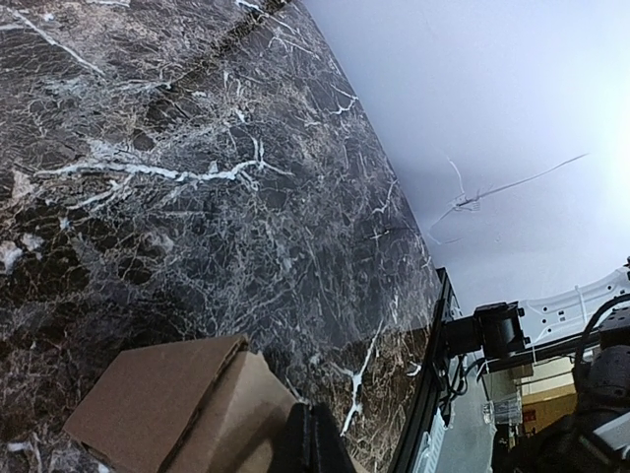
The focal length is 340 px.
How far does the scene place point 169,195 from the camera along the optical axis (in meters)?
0.20

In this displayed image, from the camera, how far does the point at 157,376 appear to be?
0.10 meters

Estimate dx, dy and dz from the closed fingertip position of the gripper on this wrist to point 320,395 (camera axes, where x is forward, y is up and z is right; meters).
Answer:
(0.158, -0.072, 0.009)

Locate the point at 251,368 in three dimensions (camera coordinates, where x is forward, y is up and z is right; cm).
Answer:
(9.4, -3.8, -1.6)

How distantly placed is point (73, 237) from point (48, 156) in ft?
0.15

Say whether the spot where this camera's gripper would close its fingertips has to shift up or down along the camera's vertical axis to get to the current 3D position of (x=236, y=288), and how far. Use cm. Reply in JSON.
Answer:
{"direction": "up", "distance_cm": 2.0}

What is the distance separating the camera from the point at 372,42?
625 millimetres

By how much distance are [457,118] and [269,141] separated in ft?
1.57

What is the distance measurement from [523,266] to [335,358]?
1.971 ft

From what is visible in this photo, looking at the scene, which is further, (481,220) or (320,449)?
(481,220)

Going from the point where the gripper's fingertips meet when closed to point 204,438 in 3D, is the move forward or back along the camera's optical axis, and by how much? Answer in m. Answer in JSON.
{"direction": "back", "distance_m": 0.018}

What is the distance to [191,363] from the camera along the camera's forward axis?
0.10 m

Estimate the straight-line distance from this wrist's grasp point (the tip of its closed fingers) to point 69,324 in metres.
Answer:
0.12

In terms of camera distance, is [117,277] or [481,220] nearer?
[117,277]

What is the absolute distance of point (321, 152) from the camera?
392 mm

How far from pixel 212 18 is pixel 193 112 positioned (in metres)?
0.15

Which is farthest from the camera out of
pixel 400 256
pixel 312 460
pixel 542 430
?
pixel 400 256

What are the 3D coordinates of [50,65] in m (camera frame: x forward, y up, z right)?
(0.144, 0.103, -0.153)

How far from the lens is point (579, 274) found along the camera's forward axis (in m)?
0.61

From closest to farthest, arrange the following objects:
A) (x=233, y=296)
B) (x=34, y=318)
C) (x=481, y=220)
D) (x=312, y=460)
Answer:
(x=312, y=460) < (x=34, y=318) < (x=233, y=296) < (x=481, y=220)

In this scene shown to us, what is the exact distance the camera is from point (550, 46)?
0.47 m

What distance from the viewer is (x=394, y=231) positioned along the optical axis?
20.14 inches

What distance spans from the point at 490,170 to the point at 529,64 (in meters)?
0.24

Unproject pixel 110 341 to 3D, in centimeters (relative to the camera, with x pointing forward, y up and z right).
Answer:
(14.0, -5.0, -9.5)

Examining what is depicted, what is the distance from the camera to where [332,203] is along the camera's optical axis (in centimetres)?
37.2

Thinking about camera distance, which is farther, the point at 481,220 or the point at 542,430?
the point at 481,220

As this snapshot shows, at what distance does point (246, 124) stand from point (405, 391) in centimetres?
35.1
